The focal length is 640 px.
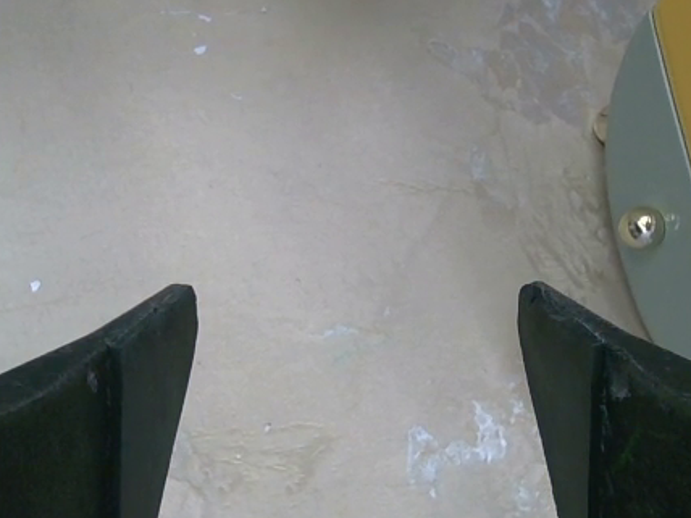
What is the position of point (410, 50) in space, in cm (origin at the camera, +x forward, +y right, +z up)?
(39.9, 4.2, 13.3)

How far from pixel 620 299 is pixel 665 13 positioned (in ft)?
0.546

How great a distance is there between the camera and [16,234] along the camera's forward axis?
1.130 feet

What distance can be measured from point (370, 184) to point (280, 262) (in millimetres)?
71

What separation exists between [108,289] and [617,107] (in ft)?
0.977

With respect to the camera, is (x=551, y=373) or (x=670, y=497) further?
(x=551, y=373)

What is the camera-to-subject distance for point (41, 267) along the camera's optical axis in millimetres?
343

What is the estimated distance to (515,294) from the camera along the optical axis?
0.374 metres

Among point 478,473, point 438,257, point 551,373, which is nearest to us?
point 551,373

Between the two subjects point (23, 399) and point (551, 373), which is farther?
point (551, 373)

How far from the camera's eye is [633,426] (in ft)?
0.289

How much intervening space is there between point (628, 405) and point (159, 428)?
0.085 m

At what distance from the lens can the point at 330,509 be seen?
0.336 meters

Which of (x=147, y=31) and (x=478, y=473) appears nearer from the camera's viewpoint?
(x=478, y=473)

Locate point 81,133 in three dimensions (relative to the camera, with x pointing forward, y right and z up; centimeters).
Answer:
(36.0, -15.0, 7.2)

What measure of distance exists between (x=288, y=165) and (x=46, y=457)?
301mm

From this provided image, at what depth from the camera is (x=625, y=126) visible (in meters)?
0.342

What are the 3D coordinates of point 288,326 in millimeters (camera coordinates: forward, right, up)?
(353, -31, -37)

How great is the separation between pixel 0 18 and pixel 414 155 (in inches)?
10.15

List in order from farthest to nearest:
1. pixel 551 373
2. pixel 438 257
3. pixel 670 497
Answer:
pixel 438 257 > pixel 551 373 > pixel 670 497

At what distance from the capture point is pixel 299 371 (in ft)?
1.144

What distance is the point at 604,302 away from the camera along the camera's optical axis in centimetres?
38.0

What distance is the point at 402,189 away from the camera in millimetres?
378
